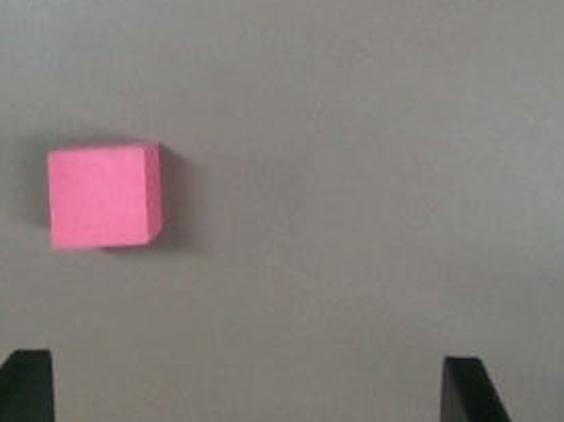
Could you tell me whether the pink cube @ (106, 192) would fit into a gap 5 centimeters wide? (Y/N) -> N
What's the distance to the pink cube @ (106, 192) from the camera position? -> 19.0 inches
